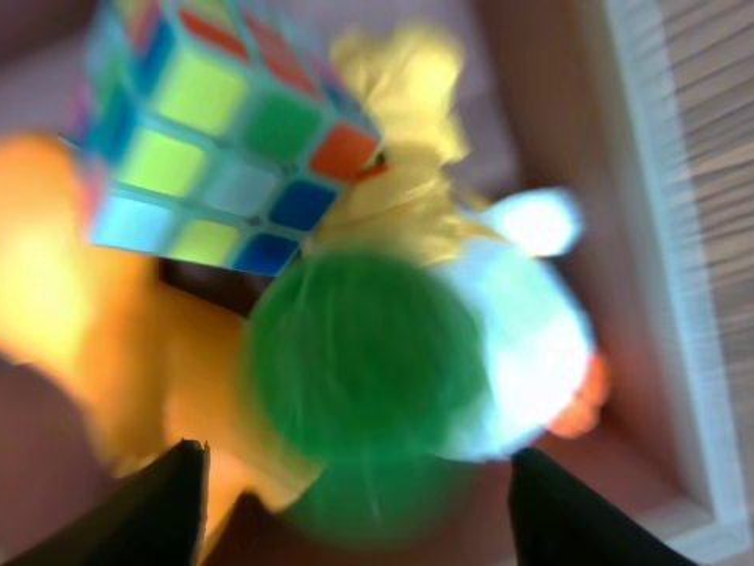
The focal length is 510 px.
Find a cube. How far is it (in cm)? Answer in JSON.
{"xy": [225, 135], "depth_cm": 11.4}
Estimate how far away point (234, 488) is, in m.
0.16
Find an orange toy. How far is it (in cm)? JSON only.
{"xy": [65, 301], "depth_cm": 13.9}
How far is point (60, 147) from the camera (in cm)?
14.2
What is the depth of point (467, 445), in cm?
14.5
